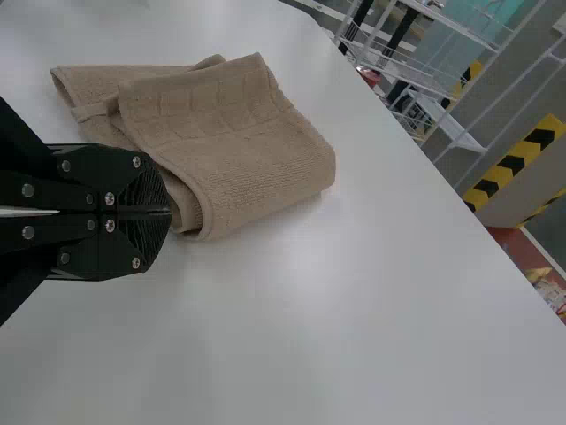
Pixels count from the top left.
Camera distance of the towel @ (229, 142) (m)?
0.314 m or so.
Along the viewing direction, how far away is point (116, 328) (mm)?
197 mm from the camera.
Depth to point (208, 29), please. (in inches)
23.0 in from the camera.
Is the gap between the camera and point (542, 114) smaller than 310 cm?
Yes.
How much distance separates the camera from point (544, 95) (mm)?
It's roughly 1804 mm from the lens.
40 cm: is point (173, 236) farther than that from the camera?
No.
